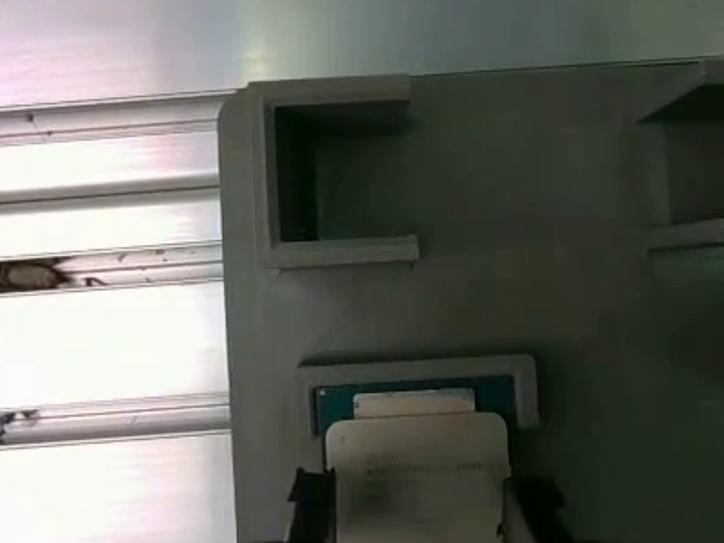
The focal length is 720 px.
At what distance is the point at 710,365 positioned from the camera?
0.182 m

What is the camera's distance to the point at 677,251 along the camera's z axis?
0.181 metres

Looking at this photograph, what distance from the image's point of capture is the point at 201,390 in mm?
191

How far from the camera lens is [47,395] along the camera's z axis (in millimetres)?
192

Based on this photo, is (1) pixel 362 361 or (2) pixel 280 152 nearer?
(2) pixel 280 152

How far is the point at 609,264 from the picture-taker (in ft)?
0.596

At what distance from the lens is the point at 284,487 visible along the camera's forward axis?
0.184 m

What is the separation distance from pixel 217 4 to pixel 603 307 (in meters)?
0.129

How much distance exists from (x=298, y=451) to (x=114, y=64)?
11.2cm

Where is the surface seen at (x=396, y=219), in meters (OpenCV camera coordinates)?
(0.009, -0.014, 0.183)

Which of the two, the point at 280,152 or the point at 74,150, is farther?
the point at 74,150

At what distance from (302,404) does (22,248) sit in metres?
0.087

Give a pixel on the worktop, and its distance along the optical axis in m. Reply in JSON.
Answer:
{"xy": [347, 4], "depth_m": 0.187}

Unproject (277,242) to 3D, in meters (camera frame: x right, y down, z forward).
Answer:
(-0.017, -0.006, 0.145)

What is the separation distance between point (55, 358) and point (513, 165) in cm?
13.0

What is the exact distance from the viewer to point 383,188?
0.600 feet

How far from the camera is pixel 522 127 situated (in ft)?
0.596
